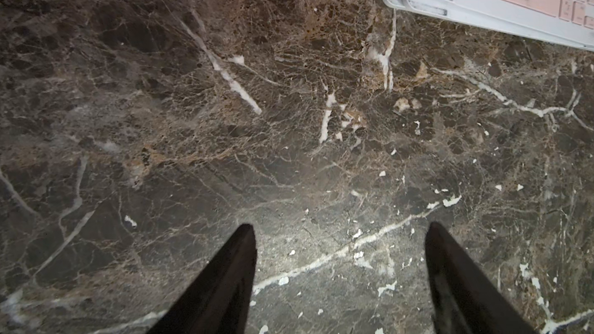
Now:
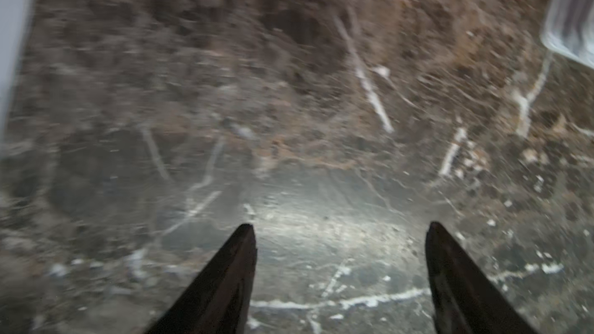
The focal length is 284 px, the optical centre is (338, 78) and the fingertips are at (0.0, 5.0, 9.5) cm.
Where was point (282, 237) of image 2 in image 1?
[172, 240]
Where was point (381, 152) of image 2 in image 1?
[257, 134]
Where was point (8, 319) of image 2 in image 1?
out of view
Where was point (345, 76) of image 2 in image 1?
[202, 72]
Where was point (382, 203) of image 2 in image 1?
[269, 181]
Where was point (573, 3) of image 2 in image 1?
out of view
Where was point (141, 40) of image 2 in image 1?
out of view
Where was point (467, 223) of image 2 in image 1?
[359, 180]
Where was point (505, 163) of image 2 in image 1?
[380, 116]
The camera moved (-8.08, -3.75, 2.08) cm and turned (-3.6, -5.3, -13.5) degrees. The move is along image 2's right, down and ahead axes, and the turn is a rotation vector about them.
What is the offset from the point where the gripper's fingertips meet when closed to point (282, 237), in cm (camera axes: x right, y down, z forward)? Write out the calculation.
In image 1: (172, 240)
Lens distortion: small
Corrected for the turn = (172, 240) rotated by (3.6, 5.3, 13.5) degrees = (181, 173)
Shift in x = 181 − 282 = -101 px
Pixels from centre = 181 − 338 = -157 px
Depth = (focal length × move right − pixels from centre × move ahead) / shift = (284 × (-8.08) − (-157) × 2.08) / (-101) = (-2294.72 − (-326.56)) / (-101) = -1968.16 / (-101) = 19.5 cm
Right of the camera ≈ -3.9 cm
Down from the camera ≈ 10.3 cm
Offset = (right, down, depth) − fingertips = (-3.9, 10.3, 19.5) − (0.0, 5.0, 9.5) = (-3.9, 5.3, 10.0) cm
Between the fingers? no
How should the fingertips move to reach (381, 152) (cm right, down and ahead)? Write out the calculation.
In image 1: (257, 134)
Lens distortion: small
Corrected for the turn = (257, 134) rotated by (3.6, 5.3, 13.5) degrees = (277, 98)
Shift in x = 277 − 381 = -104 px
Pixels from centre = 277 − 338 = -61 px
Depth = (focal length × move right − pixels from centre × move ahead) / shift = (284 × (-8.08) − (-61) × 2.08) / (-104) = (-2294.72 − (-126.88)) / (-104) = -2167.84 / (-104) = 20.8 cm
Right of the camera ≈ 3.2 cm
Down from the camera ≈ 5.1 cm
Offset = (right, down, depth) − fingertips = (3.2, 5.1, 20.8) − (0.0, 5.0, 9.5) = (3.2, 0.1, 11.3) cm
Between the fingers? no
